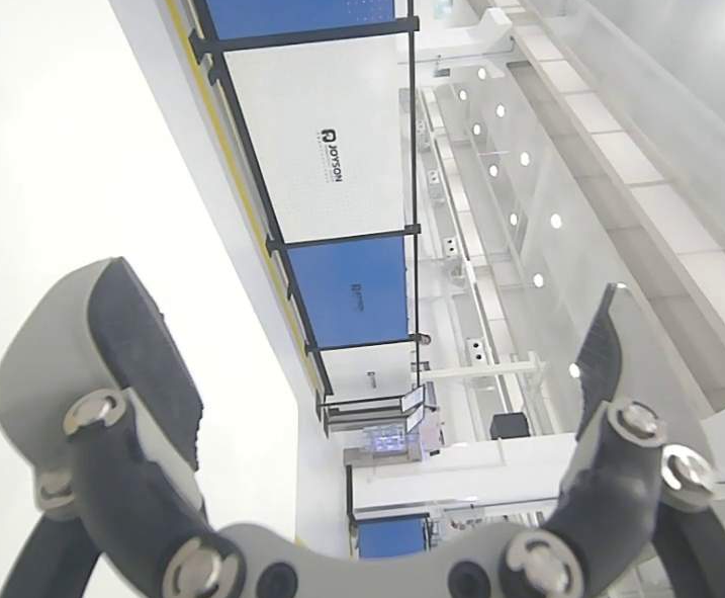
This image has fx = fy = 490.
Is the gap between the camera and the spot at pixel (724,78) smaller than 4 feet? Return a boolean.
false
Guess how far the spot at pixel (459,347) is from the lens. In feet, please.
17.9 feet
Does the camera see the spot at pixel (211,446) at a greater distance than the spot at pixel (312,48)? Return a boolean.
false
What's the distance between the spot at pixel (459,347) and the spot at pixel (402,244) (feet)?
8.8 feet
The spot at pixel (281,402) from the spot at pixel (724,78), distance (feet)?
11.9 feet
Straight-line distance, the spot at pixel (312,48) to the spot at pixel (690,348) (feet)?
11.8 feet
The spot at pixel (690,348) or the spot at pixel (281,402), farther from camera?
the spot at pixel (690,348)
